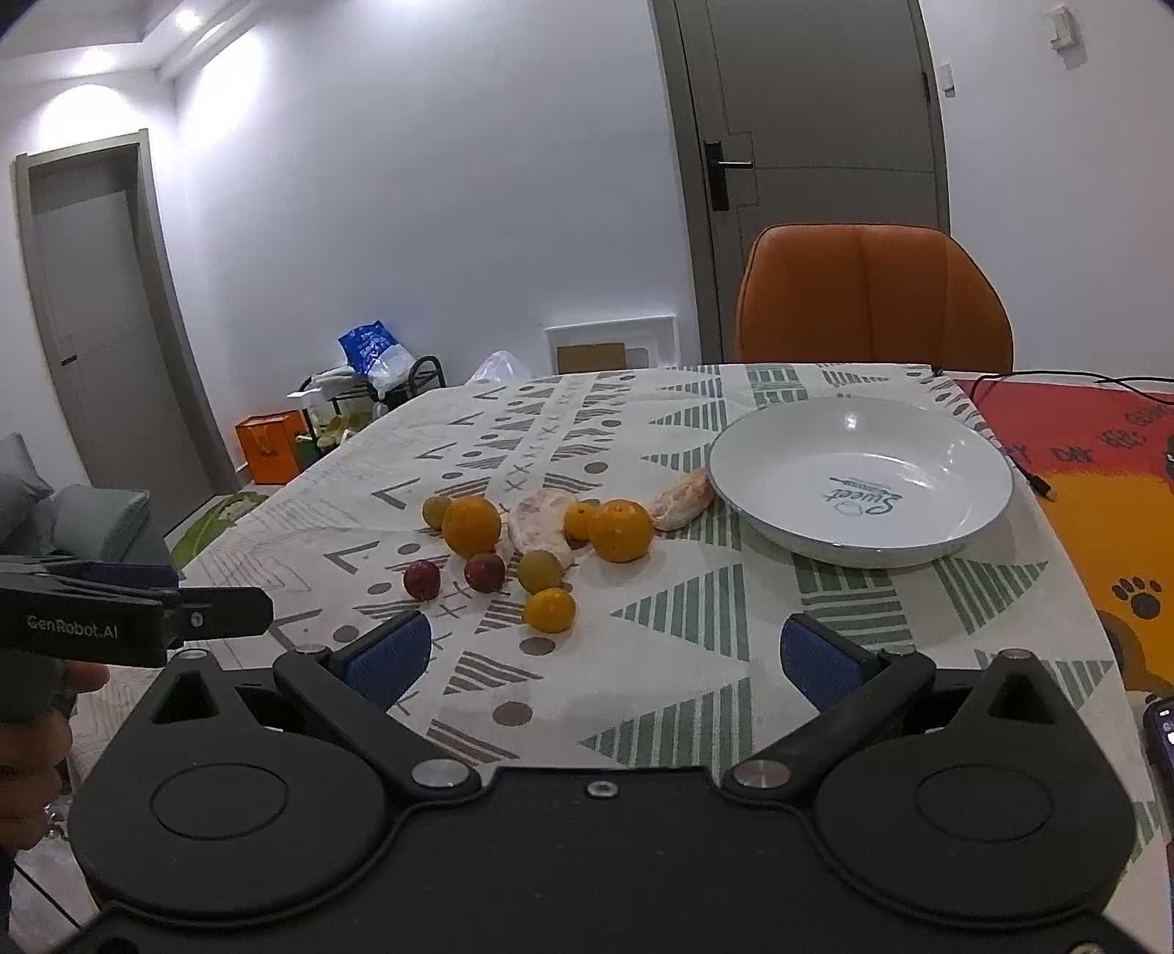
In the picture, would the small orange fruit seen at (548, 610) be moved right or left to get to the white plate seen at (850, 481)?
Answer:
right
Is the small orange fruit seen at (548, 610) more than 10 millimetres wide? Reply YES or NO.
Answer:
YES
